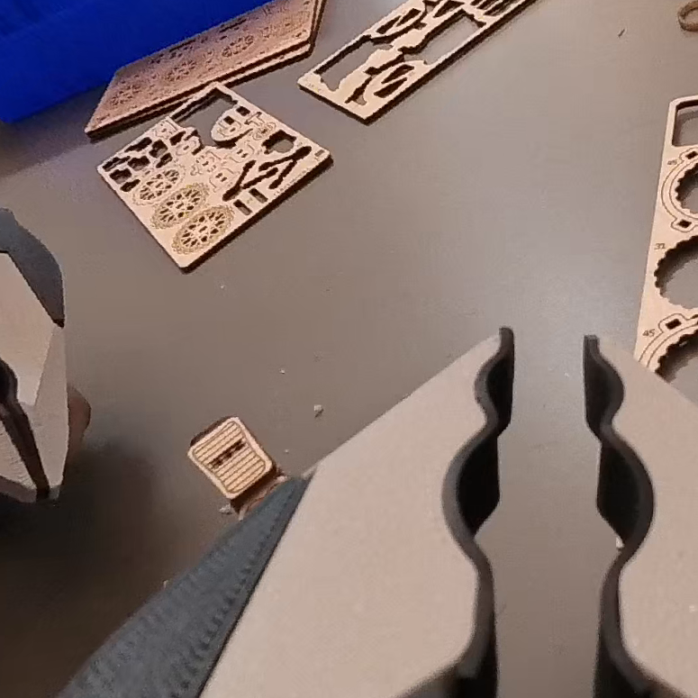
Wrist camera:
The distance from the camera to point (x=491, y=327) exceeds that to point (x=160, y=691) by 177 millimeters.
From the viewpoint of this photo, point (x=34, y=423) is 232 millimeters away.
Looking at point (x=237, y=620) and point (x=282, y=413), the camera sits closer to point (x=237, y=620).
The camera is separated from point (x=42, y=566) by 289 millimeters.
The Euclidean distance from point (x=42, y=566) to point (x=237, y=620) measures 234 millimeters.
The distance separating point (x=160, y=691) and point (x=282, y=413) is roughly 204 millimeters.
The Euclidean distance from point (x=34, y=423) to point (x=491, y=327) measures 136 millimeters.
